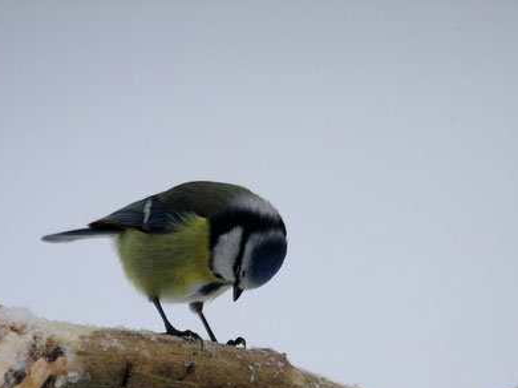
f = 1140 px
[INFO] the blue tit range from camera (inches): 18.2
